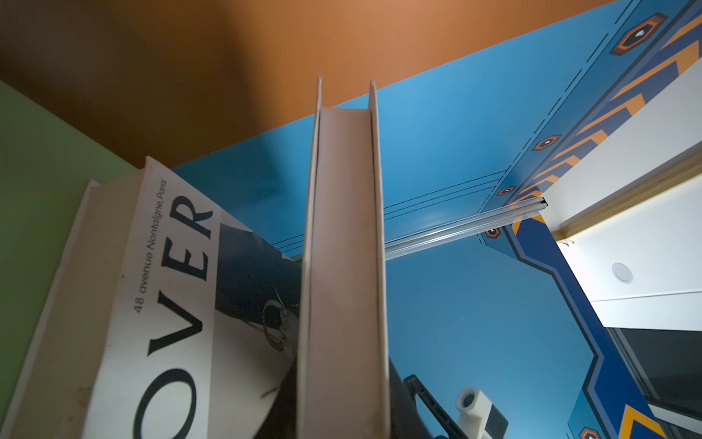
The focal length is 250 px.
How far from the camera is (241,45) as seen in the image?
202 mm

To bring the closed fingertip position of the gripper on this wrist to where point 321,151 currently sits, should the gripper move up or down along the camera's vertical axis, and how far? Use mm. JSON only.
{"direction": "up", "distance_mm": 75}

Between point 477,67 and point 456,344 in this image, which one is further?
point 456,344

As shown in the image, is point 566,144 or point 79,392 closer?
point 79,392

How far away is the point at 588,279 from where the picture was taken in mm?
1986

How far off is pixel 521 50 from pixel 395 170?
0.702 ft

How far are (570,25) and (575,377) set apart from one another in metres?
0.745

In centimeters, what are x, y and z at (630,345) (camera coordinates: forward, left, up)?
(214.1, -251.3, -106.0)

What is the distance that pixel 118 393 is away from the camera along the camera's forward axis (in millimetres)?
99

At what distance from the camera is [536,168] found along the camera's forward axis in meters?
0.560

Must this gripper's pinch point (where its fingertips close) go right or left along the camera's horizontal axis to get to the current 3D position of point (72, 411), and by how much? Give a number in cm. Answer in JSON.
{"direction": "left", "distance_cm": 9.8}

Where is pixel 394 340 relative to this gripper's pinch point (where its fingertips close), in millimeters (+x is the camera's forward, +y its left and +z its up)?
(632, -156, -295)

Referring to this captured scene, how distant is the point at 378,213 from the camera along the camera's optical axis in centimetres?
8.9

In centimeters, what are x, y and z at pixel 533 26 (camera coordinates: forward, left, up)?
(24.6, -19.2, 17.7)

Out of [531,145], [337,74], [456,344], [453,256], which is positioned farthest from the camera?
[453,256]

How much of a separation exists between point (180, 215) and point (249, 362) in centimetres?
10.9

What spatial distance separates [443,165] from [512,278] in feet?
1.556

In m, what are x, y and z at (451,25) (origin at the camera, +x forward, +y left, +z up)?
(0.228, -0.102, 0.165)

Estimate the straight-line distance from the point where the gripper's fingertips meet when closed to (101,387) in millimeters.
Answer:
92

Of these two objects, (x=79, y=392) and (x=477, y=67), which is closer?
(x=79, y=392)

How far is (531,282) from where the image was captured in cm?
69.7

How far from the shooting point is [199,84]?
0.223m

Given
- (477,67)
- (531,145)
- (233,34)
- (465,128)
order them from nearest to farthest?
(233,34)
(477,67)
(465,128)
(531,145)

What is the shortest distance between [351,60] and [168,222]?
203mm

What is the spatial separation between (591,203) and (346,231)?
2.462 meters

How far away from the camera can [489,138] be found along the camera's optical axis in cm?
41.0

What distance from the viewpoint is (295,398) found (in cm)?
6.6
